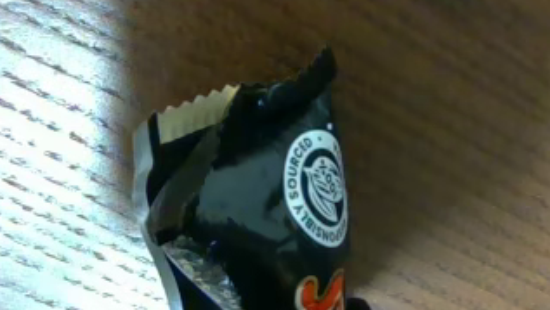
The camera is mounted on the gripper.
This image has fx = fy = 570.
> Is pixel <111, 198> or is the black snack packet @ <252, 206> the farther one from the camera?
pixel <111, 198>
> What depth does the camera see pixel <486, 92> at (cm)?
around 9.1 centimeters
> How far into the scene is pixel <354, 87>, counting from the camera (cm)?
around 8.9 centimeters
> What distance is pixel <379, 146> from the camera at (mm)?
around 94 millimeters
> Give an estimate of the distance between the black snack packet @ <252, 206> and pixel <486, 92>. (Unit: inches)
around 1.8 inches
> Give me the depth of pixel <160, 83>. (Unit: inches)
around 3.4 inches
